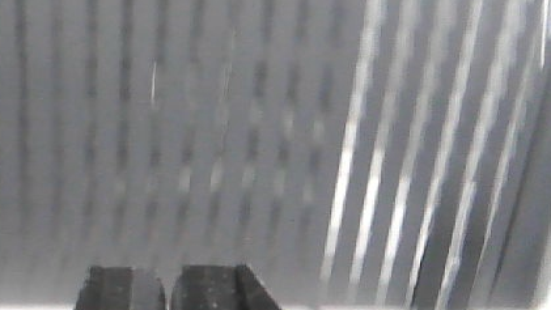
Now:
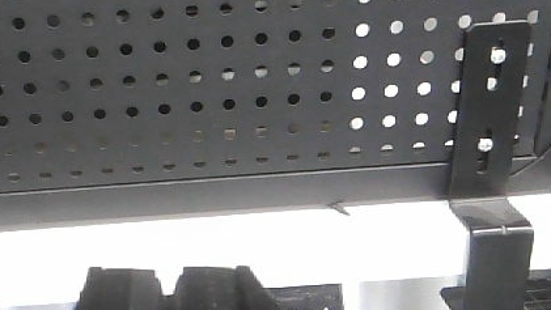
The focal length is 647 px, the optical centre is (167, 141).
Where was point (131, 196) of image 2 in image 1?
hidden
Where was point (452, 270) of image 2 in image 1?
out of view
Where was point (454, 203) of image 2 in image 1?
out of view
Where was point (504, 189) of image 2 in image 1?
[468, 306]
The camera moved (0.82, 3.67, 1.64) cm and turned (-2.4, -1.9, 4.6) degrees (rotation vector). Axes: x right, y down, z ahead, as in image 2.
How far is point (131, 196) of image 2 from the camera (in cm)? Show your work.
Match in image 1: hidden, so can't triangulate
Estimated depth ≈ 33.9 cm
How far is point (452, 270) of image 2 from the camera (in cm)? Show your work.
Match in image 1: out of view, so can't triangulate
Estimated depth ≈ 32.5 cm
